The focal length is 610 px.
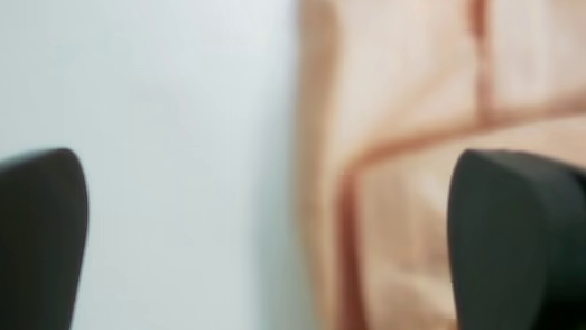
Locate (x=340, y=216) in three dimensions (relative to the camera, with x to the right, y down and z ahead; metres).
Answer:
(0.016, 0.018, 0.212)

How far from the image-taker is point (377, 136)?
22.1cm

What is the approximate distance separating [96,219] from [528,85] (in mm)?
163

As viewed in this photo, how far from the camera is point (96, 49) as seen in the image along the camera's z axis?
0.230 metres

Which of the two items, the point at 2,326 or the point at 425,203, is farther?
the point at 425,203

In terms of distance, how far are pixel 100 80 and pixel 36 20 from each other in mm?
34

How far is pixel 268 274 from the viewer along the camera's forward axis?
0.213 m

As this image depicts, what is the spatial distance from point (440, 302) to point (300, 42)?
10.6cm

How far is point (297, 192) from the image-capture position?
0.219 m

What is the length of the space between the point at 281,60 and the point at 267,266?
7.6cm

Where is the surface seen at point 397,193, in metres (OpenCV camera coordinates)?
(0.034, 0.010, 0.200)

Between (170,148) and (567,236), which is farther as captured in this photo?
(170,148)

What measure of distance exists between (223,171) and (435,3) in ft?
0.326

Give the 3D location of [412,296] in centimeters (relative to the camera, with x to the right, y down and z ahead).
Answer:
(3.8, 4.2, 19.1)

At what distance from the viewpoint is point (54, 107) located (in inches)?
8.87

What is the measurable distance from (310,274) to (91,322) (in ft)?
0.261

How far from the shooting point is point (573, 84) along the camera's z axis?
226 millimetres

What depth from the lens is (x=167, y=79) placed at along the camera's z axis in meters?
0.227

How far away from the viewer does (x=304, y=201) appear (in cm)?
21.8

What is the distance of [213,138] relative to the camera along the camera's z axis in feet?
0.731
